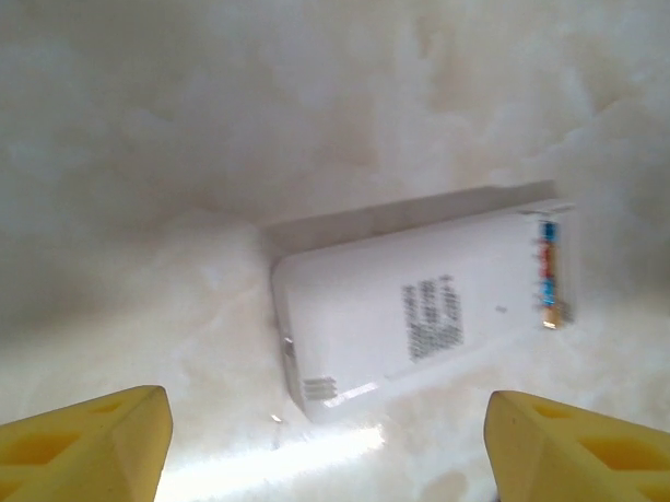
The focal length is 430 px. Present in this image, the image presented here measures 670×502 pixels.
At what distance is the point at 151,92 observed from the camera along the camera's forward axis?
114 millimetres

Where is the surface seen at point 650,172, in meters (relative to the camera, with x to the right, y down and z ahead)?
(0.156, -0.039, 0.214)

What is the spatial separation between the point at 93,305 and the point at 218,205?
43 mm

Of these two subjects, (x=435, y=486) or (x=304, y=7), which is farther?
(x=435, y=486)

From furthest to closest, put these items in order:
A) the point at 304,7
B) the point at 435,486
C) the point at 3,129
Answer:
1. the point at 435,486
2. the point at 304,7
3. the point at 3,129

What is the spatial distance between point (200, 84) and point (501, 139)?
114 mm

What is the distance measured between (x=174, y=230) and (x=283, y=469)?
8.7 centimetres

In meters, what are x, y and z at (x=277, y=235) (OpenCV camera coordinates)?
(-0.018, -0.005, 0.134)

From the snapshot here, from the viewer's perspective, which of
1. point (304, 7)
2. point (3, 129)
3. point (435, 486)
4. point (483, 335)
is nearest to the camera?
point (3, 129)

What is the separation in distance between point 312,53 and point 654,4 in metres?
0.176

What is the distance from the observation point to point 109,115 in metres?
0.111

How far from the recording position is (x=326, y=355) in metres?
0.126

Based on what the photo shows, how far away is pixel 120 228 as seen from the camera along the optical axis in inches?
4.51

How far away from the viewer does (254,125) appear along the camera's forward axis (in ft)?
0.417

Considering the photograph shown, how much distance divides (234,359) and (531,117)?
5.81 inches

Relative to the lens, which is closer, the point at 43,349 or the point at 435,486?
the point at 43,349

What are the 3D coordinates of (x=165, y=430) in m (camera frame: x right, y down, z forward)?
(-0.036, 0.039, 0.091)

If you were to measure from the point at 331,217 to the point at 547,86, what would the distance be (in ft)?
0.363

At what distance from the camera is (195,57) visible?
11.8 centimetres

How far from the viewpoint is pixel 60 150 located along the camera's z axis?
0.107 m

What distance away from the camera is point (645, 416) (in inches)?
9.19

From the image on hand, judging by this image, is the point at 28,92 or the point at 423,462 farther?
the point at 423,462

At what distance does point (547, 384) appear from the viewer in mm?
196
